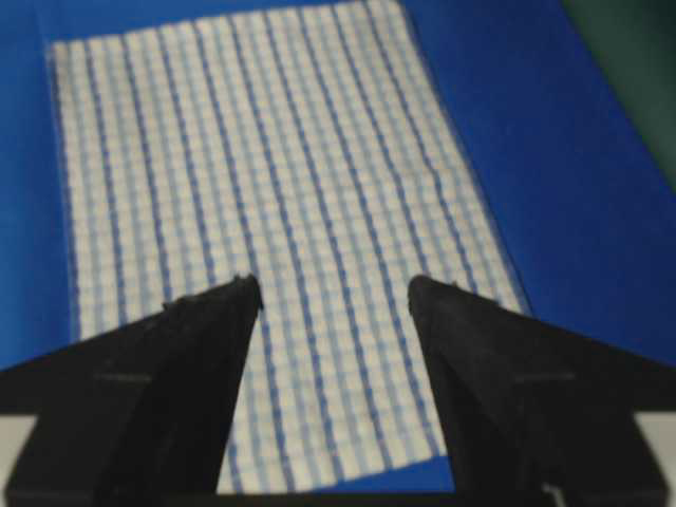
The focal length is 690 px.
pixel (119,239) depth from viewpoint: 0.422 m.
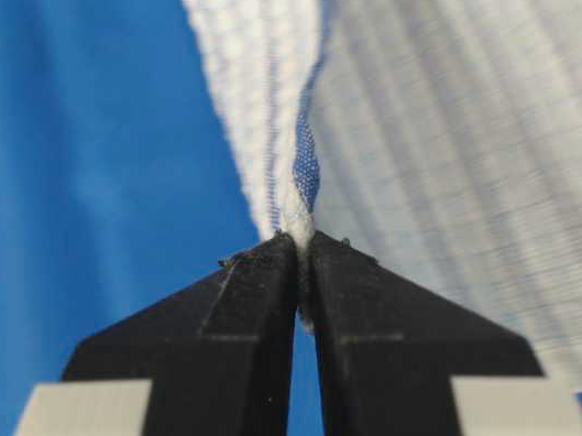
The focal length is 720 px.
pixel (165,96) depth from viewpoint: 0.322 m.
